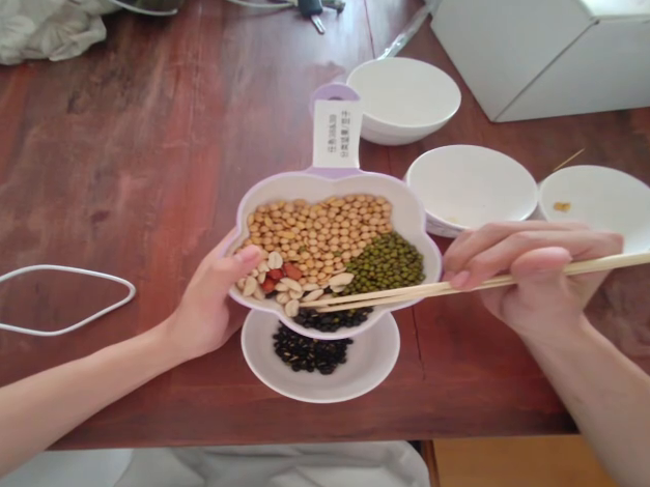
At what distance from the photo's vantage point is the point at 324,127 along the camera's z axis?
215mm

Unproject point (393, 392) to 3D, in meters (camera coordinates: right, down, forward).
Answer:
(0.061, 0.175, 0.279)

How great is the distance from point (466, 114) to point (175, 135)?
13.59 inches

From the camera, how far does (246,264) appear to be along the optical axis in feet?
0.620

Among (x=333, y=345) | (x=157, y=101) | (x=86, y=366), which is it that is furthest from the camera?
(x=157, y=101)

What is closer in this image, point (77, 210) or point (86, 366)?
point (86, 366)

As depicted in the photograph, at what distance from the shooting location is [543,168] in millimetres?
435

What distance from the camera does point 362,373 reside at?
0.807ft

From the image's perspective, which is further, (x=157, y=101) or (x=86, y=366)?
(x=157, y=101)

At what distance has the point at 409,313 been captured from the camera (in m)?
0.319

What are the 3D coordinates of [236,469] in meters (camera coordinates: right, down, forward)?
(-0.098, 0.338, 0.314)

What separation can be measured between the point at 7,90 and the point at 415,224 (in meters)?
0.483

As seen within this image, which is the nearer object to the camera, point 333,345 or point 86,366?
point 86,366

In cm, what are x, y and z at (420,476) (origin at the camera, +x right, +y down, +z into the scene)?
(12.5, 39.6, 38.6)

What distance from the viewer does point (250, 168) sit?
36.9cm

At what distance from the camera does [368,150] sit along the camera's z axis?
16.26 inches

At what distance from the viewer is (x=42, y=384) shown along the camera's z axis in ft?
0.610

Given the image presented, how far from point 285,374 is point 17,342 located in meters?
0.238

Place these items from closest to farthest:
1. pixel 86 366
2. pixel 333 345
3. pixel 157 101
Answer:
pixel 86 366
pixel 333 345
pixel 157 101

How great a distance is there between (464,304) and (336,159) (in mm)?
228

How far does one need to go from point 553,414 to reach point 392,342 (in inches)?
7.55

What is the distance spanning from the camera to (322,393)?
0.754 ft

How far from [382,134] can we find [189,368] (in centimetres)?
35.0
